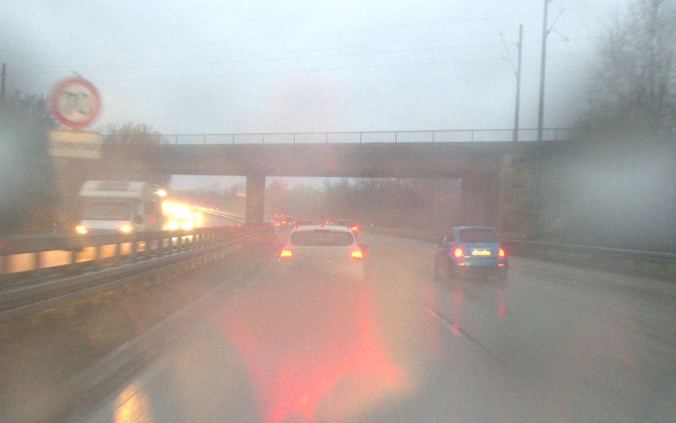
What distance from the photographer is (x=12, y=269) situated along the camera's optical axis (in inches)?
377

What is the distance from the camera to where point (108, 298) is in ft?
39.7

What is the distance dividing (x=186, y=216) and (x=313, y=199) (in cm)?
283

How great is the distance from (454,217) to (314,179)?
752cm

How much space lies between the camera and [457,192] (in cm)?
2126

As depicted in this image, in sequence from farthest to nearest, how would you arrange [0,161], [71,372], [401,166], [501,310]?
[401,166] → [501,310] → [0,161] → [71,372]

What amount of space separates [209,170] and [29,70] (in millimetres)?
2878

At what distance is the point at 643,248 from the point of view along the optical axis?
108ft

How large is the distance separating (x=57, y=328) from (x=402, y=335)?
6.18 metres

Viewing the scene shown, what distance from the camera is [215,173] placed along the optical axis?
1262 centimetres

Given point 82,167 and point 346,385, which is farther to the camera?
point 346,385

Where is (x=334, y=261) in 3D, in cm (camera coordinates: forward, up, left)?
(1451, -84, 5)

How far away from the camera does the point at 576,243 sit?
133 ft

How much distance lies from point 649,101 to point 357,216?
22.2 m

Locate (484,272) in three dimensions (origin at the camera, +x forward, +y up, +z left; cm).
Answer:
(2111, -153, -383)

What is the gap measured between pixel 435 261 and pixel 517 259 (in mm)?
2167

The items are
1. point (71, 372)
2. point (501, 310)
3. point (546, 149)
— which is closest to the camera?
point (71, 372)

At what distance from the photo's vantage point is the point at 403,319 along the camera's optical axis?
14394mm

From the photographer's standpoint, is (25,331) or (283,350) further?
(283,350)

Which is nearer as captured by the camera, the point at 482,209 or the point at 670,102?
the point at 482,209

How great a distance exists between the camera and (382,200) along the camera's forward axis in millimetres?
14717

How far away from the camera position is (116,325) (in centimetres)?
1155

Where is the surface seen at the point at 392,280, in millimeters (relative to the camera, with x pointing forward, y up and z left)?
(14461, -1176, -970)
